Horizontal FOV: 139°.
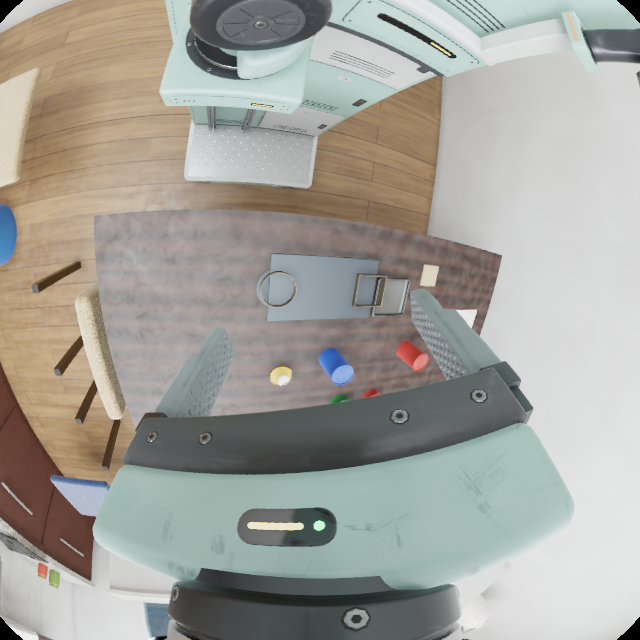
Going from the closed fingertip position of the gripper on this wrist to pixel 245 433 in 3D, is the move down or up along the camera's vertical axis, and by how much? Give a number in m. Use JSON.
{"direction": "down", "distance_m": 0.027}

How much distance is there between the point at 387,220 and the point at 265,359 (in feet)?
4.017

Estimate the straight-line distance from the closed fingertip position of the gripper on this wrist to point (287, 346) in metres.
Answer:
0.524

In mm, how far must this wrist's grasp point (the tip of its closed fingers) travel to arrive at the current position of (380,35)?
441

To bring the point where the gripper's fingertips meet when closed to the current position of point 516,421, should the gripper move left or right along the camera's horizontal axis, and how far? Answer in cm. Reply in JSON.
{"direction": "right", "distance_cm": 4.6}

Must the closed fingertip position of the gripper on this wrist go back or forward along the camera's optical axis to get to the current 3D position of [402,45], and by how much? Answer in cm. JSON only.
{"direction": "forward", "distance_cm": 7.9}

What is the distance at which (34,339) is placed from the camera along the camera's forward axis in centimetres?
91.4

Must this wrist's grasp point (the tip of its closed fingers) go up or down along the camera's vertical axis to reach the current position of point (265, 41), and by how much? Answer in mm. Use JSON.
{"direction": "up", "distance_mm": 255}

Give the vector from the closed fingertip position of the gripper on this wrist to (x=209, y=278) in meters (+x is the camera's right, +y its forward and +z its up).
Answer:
(-0.236, 0.375, 0.091)

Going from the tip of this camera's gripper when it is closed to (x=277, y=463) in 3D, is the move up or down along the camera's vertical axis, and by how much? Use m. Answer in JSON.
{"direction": "down", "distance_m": 0.029}

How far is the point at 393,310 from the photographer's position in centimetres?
74.4

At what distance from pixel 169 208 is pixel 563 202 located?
1848 mm

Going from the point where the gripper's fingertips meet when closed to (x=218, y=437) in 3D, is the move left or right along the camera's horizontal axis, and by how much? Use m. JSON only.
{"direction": "left", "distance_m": 0.025}

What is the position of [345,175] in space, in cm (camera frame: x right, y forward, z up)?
(14.0, 129.0, 79.2)

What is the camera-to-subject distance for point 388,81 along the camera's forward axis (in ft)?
1.416

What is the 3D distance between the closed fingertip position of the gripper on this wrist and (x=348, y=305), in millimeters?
528

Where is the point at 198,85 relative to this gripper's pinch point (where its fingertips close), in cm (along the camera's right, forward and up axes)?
(-13.2, 3.2, 25.9)

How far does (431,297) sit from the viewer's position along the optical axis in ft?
0.424

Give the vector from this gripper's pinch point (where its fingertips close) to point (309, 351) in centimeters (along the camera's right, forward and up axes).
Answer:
(-2.6, 54.4, -8.2)

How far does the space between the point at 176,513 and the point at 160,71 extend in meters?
1.611
